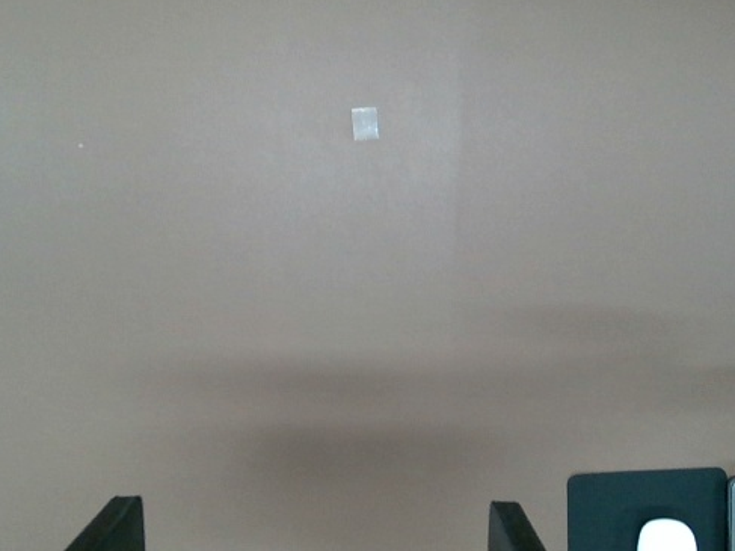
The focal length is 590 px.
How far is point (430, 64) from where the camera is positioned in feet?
1.849

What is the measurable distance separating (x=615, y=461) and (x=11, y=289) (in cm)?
63.4

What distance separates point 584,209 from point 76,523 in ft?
1.995

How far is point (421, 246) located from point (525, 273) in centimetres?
10.6

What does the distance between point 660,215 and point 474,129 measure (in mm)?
200

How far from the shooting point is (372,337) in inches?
22.89

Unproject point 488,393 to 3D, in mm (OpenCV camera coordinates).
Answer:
(121, 118, 585)

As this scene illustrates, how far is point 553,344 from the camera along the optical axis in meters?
0.583

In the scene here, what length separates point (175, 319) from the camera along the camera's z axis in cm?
57.9

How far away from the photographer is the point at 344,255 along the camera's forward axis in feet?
1.891

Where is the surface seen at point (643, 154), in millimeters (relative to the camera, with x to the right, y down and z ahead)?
(266, -116, 570)

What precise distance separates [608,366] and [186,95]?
19.39 inches

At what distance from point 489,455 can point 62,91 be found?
0.554 meters

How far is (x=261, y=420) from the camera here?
0.586 m

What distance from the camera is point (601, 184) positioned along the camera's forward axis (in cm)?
57.2

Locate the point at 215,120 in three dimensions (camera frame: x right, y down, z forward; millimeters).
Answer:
(-148, -150, 566)

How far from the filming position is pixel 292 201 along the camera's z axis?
0.573 meters

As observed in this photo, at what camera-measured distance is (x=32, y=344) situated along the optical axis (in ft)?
1.904
